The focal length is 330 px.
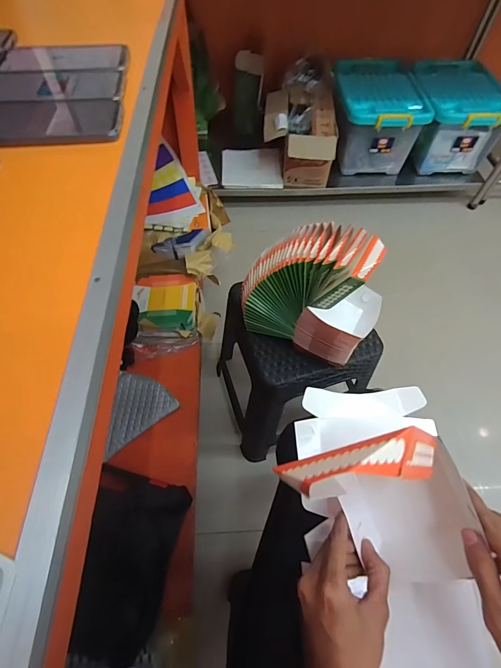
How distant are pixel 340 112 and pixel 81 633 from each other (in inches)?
71.92

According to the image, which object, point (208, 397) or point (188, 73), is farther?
point (208, 397)

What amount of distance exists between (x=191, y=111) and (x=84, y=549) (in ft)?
3.498

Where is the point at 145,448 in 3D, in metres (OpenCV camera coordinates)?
(-0.262, 0.286, 0.835)

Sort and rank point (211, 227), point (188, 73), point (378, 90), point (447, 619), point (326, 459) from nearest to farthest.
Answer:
1. point (326, 459)
2. point (447, 619)
3. point (188, 73)
4. point (211, 227)
5. point (378, 90)

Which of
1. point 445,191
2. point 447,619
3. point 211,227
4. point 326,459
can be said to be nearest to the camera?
point 326,459

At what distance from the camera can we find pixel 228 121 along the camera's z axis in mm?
1735

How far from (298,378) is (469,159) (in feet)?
4.955

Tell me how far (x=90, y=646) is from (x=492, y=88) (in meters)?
2.247

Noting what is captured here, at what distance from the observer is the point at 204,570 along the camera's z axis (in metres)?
0.859

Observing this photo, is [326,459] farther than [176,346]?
No

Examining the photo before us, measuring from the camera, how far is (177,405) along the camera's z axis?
2.930ft

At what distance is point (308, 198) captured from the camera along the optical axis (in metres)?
1.545

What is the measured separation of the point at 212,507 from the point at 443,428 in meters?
1.514

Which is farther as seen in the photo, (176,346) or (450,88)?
(450,88)

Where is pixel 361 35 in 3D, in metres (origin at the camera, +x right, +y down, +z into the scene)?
(0.557, -1.498, 1.679)

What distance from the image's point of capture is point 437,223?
1.684 meters

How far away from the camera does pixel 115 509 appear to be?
0.667 metres

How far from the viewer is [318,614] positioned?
272 millimetres

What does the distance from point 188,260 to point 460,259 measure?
1.478m

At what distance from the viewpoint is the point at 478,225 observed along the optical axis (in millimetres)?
1677

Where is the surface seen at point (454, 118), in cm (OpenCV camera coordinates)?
(82.3, -87.0, 134.9)

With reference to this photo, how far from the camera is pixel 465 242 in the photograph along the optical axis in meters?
1.704
